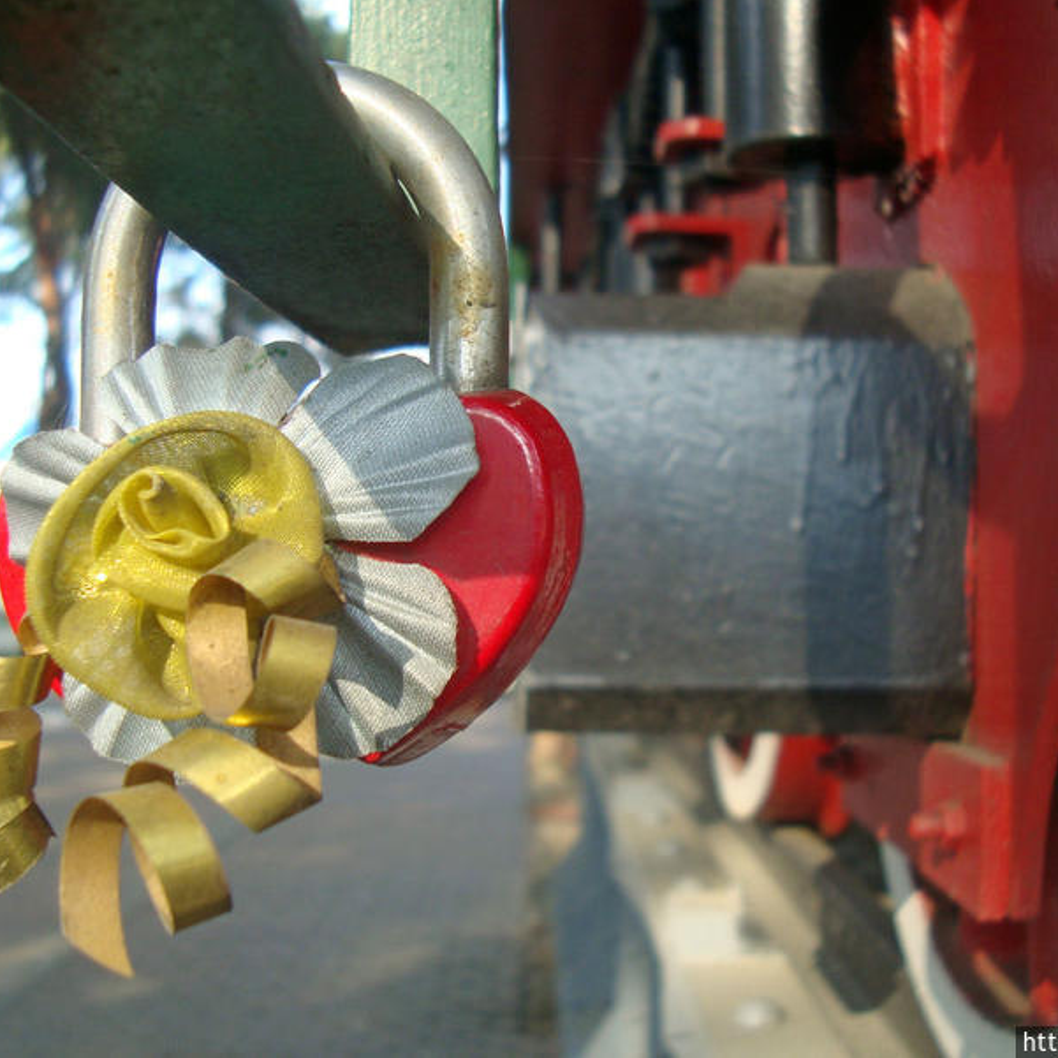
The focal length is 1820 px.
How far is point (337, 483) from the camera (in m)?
0.62
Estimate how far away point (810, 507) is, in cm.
102.5
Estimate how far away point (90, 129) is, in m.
0.62
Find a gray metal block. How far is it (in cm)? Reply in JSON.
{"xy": [761, 504], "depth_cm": 102.5}
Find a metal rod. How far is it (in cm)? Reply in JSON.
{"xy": [812, 212], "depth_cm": 124.3}
